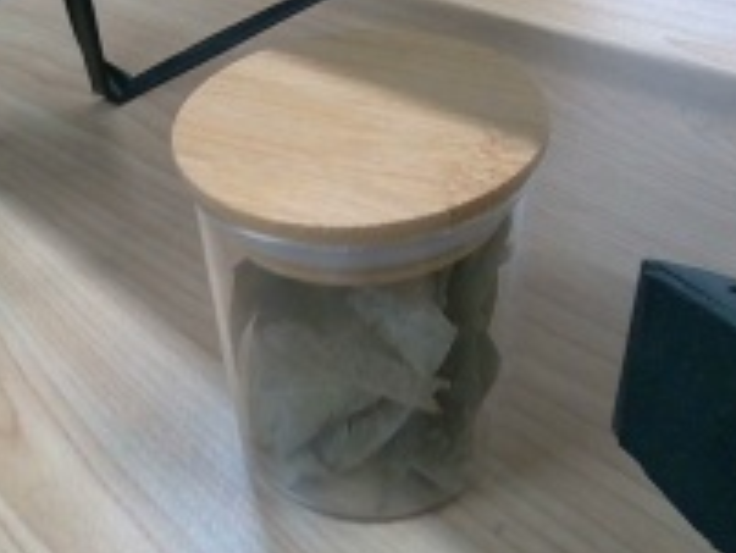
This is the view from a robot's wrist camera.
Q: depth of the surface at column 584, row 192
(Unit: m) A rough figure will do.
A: 0.27
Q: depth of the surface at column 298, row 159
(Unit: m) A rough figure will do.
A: 0.14
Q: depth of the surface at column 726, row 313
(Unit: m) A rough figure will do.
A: 0.09
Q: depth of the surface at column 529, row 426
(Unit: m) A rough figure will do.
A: 0.20
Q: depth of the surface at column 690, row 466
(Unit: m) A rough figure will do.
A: 0.09
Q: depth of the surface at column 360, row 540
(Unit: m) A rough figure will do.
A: 0.18
